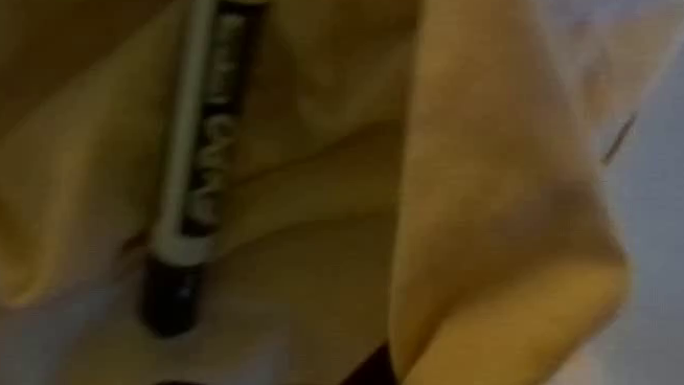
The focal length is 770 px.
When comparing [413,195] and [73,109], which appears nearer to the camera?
[413,195]

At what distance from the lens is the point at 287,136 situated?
0.204 m

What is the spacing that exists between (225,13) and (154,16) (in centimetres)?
2.0

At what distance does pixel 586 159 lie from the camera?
0.128 meters

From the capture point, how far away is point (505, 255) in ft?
0.427

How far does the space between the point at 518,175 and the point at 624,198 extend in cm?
9.0

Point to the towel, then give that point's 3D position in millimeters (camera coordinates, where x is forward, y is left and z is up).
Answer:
(62, 119), at (203, 75, 20)

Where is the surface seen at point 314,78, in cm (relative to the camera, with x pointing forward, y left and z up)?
(19.5, 0.7, 2.8)

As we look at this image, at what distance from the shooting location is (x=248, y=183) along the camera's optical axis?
213 mm

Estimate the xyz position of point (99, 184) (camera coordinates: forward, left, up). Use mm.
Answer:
(204, 66, 2)

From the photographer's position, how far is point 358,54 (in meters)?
0.193

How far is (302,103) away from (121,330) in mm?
95

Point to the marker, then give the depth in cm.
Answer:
(210, 115), 19.5 cm

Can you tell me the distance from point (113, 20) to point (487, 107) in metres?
0.108

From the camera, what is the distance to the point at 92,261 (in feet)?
0.697

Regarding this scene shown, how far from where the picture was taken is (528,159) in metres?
0.128

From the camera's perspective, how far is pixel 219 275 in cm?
22.9

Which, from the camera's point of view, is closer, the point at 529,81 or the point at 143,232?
the point at 529,81

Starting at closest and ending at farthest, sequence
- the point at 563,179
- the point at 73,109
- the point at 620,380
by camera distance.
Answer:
the point at 563,179, the point at 73,109, the point at 620,380
